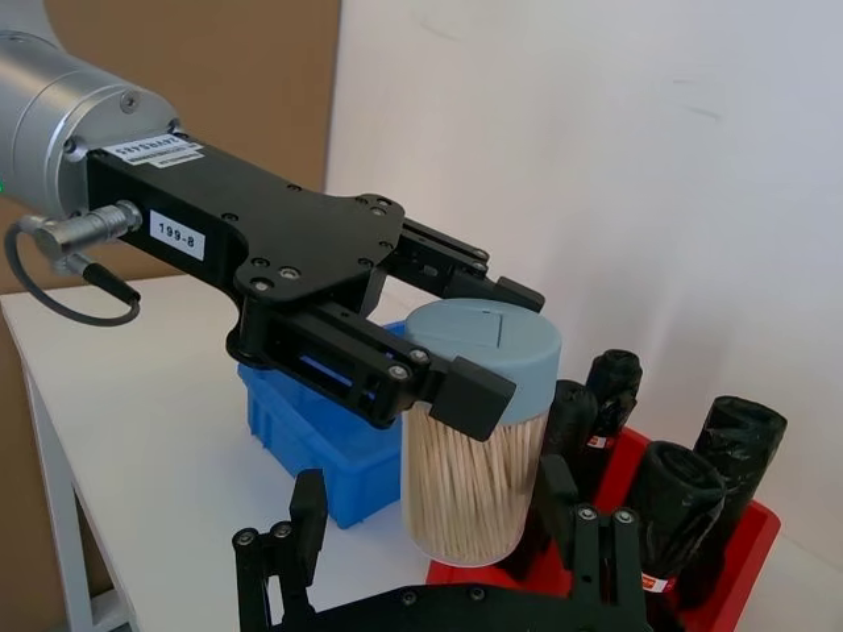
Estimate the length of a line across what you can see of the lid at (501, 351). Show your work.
Physical size ≈ 4.7 cm
Opposite edges: (444, 300), (552, 396)
Size in the image = √((552 - 444)² + (396 - 300)²) = 144 px
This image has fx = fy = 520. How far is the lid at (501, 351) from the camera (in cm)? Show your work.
Depth = focal length × physical size / size in the image = 520 × 4.7 / 144 = 17.0 cm
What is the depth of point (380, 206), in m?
0.194
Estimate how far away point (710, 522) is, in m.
0.275
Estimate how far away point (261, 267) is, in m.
0.138
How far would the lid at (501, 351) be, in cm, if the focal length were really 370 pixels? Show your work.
Depth = focal length × physical size / size in the image = 370 × 4.7 / 144 = 12.1 cm
